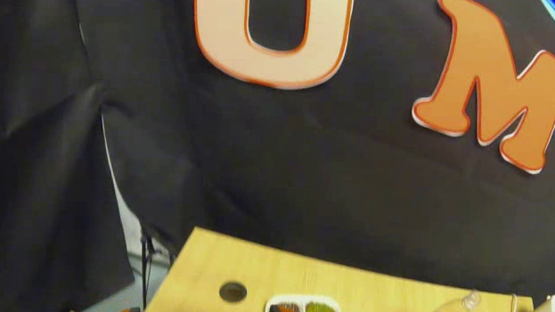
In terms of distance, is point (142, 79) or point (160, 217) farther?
point (160, 217)

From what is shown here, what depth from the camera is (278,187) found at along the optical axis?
2.239ft

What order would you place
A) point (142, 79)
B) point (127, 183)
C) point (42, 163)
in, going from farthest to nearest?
point (127, 183) > point (142, 79) > point (42, 163)

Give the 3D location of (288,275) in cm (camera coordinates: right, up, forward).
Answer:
(3.5, -29.5, 58.4)

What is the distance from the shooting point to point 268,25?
0.505m

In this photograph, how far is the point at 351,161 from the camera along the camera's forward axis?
23.21 inches

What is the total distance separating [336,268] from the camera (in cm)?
62.2

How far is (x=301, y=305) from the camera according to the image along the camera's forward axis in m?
0.508

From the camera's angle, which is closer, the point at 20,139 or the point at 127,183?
the point at 20,139

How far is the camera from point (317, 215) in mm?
681

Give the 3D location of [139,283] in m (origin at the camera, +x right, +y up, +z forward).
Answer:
(-0.676, -0.726, 1.176)

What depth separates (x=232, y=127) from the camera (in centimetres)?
64.9

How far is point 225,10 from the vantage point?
0.507 meters

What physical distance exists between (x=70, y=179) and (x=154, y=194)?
0.296 m

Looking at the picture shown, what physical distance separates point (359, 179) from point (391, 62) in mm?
282

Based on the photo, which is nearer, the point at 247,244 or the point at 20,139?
the point at 20,139

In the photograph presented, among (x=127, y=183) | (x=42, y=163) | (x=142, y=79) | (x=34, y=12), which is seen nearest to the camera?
(x=34, y=12)

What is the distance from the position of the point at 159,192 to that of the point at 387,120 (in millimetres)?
700

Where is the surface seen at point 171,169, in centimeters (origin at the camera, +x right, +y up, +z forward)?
(-30.8, -4.2, 79.0)

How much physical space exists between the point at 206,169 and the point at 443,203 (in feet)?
2.006

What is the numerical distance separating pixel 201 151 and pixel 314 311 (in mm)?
519

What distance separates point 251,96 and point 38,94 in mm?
471

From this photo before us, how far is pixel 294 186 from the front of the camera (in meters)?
0.667
